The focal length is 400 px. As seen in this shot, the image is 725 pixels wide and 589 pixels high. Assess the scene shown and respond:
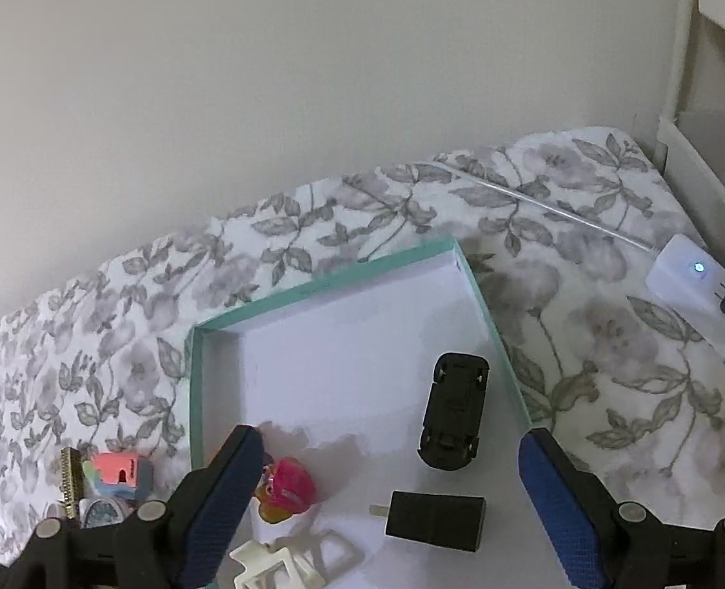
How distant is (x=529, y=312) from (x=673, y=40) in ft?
1.236

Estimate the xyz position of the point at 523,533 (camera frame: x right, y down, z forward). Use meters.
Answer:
(0.096, 0.144, 0.194)

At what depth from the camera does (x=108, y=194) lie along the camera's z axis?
433 millimetres

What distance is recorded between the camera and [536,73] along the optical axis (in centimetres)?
34.1

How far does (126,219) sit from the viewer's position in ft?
1.527

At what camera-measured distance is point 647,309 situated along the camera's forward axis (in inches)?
9.74

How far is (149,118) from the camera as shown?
1.197ft

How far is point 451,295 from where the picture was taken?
0.300 metres

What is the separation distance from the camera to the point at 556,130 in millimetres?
380

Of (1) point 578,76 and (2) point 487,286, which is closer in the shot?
(2) point 487,286

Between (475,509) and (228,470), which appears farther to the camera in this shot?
(475,509)

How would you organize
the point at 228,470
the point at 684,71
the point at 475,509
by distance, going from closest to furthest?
1. the point at 228,470
2. the point at 475,509
3. the point at 684,71

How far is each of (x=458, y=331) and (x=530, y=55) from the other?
0.961 feet

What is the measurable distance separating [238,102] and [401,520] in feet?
1.305

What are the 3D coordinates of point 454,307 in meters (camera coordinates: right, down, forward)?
(0.069, 0.009, 0.295)

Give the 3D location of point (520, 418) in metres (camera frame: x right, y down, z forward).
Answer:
(0.102, 0.080, 0.234)

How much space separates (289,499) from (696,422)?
0.918 ft

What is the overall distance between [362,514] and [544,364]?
16.1 centimetres

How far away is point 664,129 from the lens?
35.2 cm

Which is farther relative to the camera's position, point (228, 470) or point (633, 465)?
point (633, 465)

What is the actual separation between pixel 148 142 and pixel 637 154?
0.542m

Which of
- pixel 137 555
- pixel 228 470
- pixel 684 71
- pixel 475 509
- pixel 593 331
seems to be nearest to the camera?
pixel 137 555

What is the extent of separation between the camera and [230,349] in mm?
335
